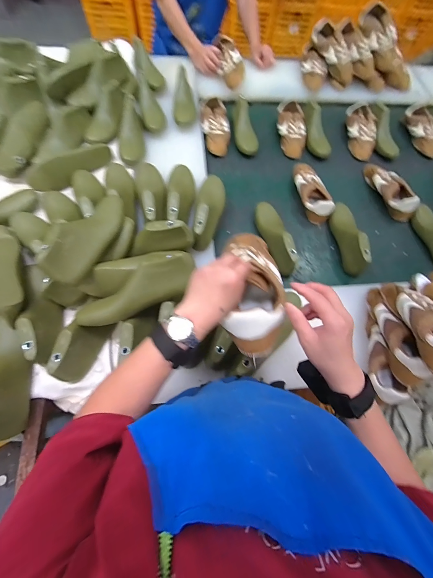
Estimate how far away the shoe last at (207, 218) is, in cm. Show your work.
Opposite edges: (214, 175), (203, 250)
Actual span across the view ≈ 21.0 cm
Apparent span = √((214 - 203)² + (250 - 175)²) = 76 px
Focal length ≈ 240 px
Depth = focal length × actual span / apparent span = 240 × 21.0 / 76 = 66.3 cm
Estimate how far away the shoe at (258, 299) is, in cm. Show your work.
Opposite edges: (255, 235), (253, 358)
Actual span across the view ≈ 19.8 cm
Apparent span = √((255 - 253)² + (358 - 235)²) = 123 px
Depth = focal length × actual span / apparent span = 240 × 19.8 / 123 = 38.6 cm
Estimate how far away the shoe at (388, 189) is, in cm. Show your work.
Opposite edges: (367, 163), (411, 217)
Actual span across the view ≈ 23.8 cm
Apparent span = √((411 - 367)² + (217 - 163)²) = 70 px
Depth = focal length × actual span / apparent span = 240 × 23.8 / 70 = 81.6 cm
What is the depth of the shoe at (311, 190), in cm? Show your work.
Opposite edges: (299, 163), (325, 222)
Actual span across the view ≈ 21.4 cm
Apparent span = √((325 - 299)² + (222 - 163)²) = 64 px
Depth = focal length × actual span / apparent span = 240 × 21.4 / 64 = 80.2 cm
